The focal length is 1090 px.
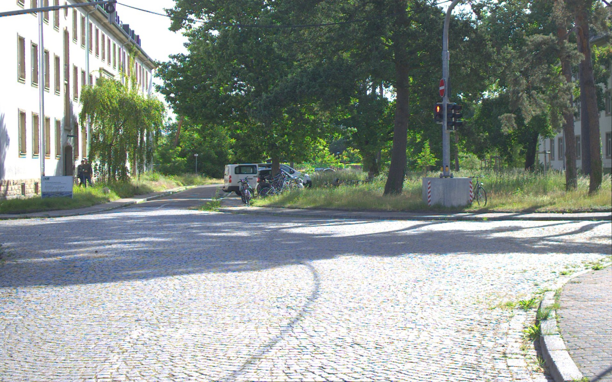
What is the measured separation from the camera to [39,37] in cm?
5269

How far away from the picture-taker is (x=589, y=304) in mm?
11821

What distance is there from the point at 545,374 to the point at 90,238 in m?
16.5

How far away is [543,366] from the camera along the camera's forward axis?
8478 millimetres

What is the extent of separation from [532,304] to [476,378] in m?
4.17

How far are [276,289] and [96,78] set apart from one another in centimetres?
5808

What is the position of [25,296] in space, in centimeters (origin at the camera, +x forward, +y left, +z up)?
(1318, 337, -131)

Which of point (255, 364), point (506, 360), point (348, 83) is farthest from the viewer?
point (348, 83)

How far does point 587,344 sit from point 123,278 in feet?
25.2

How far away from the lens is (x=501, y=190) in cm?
4217

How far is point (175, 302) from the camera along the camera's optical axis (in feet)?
40.1

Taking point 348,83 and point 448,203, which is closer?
point 448,203

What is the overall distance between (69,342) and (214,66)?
46.7m

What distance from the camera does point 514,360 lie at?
29.8 ft

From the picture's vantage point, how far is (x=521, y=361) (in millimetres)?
8972

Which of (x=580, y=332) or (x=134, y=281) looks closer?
(x=580, y=332)

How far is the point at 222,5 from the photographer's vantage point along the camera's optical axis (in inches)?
2236

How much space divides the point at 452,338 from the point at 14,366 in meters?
3.96

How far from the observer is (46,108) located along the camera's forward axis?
178 ft

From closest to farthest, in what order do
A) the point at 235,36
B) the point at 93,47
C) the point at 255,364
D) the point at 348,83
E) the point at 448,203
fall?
the point at 255,364 < the point at 448,203 < the point at 348,83 < the point at 235,36 < the point at 93,47

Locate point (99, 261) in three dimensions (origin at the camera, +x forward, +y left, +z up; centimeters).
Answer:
(1767, 331, -120)

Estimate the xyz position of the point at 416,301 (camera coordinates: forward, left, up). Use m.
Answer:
(12.43, -1.28, -1.30)
